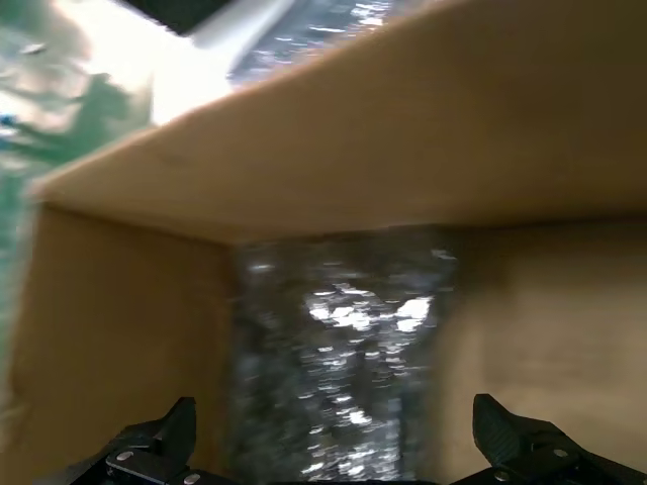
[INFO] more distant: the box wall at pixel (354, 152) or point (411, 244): Point (411, 244)
